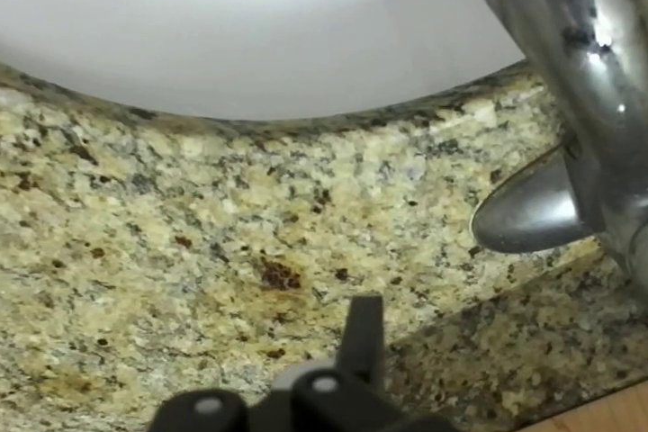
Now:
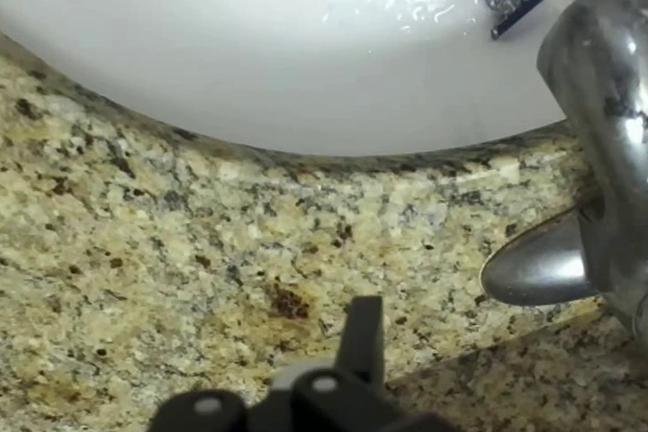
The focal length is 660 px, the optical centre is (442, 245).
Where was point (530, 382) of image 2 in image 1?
[534, 330]
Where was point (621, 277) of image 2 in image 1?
[612, 215]
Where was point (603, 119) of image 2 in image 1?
[561, 48]
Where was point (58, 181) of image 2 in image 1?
[21, 176]
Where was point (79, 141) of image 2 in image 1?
[34, 133]
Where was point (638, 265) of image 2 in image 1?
[625, 200]
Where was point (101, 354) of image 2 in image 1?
[102, 343]
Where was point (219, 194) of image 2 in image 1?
[186, 172]
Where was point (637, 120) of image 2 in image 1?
[597, 44]
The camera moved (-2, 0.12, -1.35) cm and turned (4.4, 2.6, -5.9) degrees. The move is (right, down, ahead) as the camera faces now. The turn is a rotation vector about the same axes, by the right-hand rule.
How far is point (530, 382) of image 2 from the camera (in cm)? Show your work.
In image 1: (534, 330)
Lens distortion: small
Without the rotation = (534, 330) rotated by (-4.4, -2.6, 5.9) degrees = (493, 389)
Disparity in x = 493 - 530 = -37 px
Pixels from centre = 493 - 442 = 51 px
Depth = (focal length · move right - pixels from centre · move ahead) / disparity = (660 · (-2) - 51 · (-1.35)) / (-37) = (-1320 - (-68.85)) / (-37) = -1251.15 / (-37) = 33.8 cm
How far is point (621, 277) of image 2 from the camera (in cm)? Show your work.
In image 1: (612, 215)
Lens distortion: small
Without the rotation = (612, 215) rotated by (-4.4, -2.6, 5.9) degrees = (580, 282)
Disparity in x = 580 - 621 = -41 px
Pixels from centre = 580 - 442 = 138 px
Depth = (focal length · move right - pixels from centre · move ahead) / disparity = (660 · (-2) - 138 · (-1.35)) / (-41) = (-1320 - (-186.3)) / (-41) = -1133.7 / (-41) = 27.7 cm
